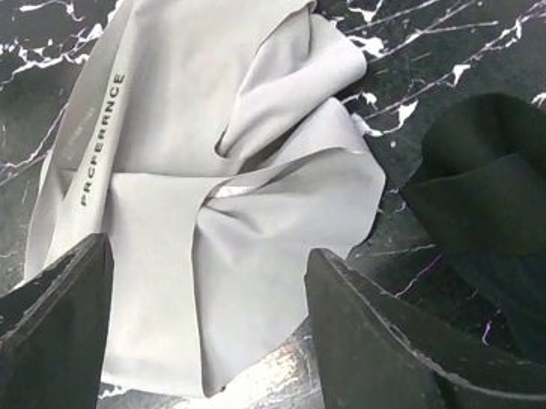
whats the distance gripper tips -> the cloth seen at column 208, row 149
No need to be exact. about 0.19 meters
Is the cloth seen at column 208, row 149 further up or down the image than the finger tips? up
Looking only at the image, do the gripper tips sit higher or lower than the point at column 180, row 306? higher
